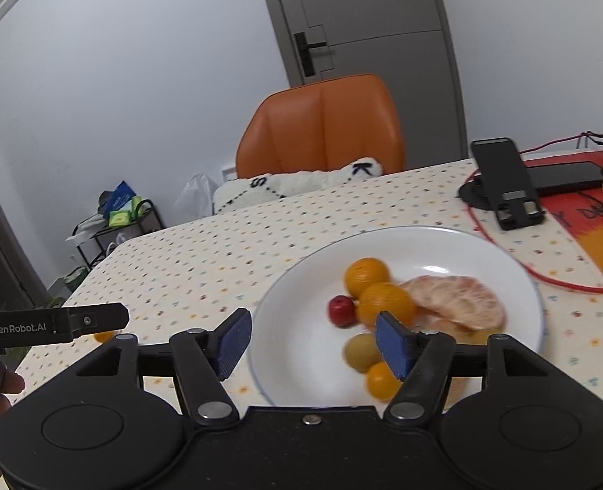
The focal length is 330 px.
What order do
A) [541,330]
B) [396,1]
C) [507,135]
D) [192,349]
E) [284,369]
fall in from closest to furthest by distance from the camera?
[192,349], [541,330], [284,369], [507,135], [396,1]

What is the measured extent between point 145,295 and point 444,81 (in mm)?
1694

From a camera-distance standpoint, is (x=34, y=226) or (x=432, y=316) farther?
(x=34, y=226)

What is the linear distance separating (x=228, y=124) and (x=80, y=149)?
1.07m

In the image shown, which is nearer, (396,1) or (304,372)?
(304,372)

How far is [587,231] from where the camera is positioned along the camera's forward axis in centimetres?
25.4

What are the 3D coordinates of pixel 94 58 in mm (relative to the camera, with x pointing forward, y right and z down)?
(1433, -1256, -1104)

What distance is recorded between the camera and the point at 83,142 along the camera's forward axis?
170.7 centimetres

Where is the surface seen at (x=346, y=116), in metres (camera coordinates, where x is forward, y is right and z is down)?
(0.753, 0.109, -0.314)

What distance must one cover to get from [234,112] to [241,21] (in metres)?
0.50

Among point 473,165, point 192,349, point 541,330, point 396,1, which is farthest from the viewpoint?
point 396,1

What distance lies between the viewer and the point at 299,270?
284 mm

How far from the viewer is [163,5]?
1303mm

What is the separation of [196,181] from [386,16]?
1285mm

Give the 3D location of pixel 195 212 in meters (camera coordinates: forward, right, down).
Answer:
(1.648, -0.556, -0.169)

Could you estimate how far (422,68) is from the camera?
4.684ft

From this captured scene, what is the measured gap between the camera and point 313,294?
0.28 meters

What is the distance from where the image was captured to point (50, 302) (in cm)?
213.5

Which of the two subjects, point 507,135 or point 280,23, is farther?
point 280,23

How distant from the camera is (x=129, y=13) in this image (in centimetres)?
131.2

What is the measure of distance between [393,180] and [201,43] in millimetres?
1491

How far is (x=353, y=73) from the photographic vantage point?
1475 mm

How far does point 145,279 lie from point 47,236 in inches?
97.93
